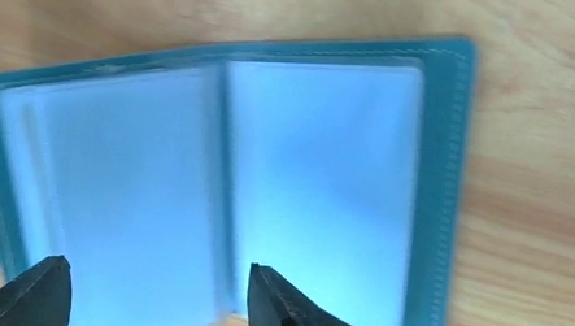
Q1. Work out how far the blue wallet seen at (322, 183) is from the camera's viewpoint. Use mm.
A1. 184 mm.

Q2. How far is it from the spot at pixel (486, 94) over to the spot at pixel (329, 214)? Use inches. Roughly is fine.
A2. 2 in.

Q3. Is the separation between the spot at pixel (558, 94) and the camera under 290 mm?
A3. Yes.

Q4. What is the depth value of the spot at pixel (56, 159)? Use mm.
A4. 163 mm.

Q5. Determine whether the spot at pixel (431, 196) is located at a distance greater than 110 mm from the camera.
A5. Yes.

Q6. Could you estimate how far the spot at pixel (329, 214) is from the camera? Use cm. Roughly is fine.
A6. 19 cm.

